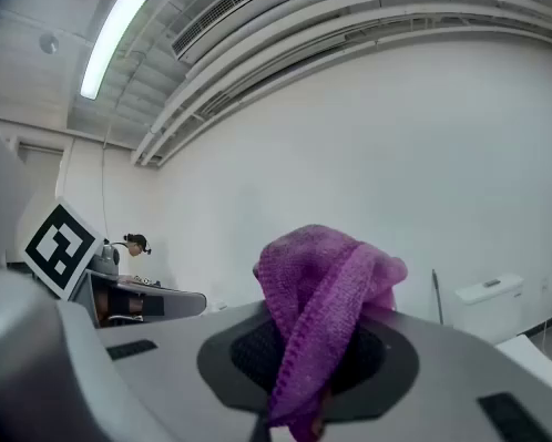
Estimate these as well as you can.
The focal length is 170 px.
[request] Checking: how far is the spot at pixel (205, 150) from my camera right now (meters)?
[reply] 1.98
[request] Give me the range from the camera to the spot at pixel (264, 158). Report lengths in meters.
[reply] 1.48
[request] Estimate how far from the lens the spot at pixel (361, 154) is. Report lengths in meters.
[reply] 1.03
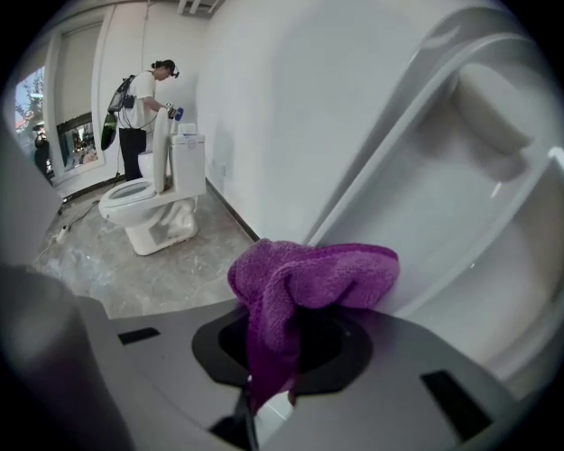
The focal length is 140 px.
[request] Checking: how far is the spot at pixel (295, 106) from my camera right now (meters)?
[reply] 0.46
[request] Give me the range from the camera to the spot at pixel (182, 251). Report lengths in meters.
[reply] 0.85
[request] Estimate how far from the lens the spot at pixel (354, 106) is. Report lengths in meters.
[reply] 0.32
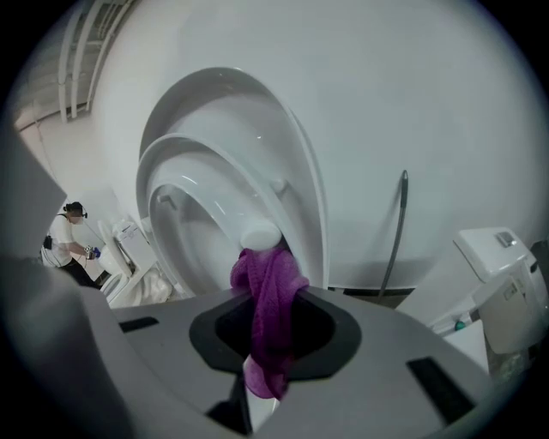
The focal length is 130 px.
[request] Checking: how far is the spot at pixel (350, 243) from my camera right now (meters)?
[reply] 0.53
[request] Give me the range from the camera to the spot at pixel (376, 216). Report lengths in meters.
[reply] 0.43
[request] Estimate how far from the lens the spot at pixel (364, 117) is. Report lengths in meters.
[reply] 0.28
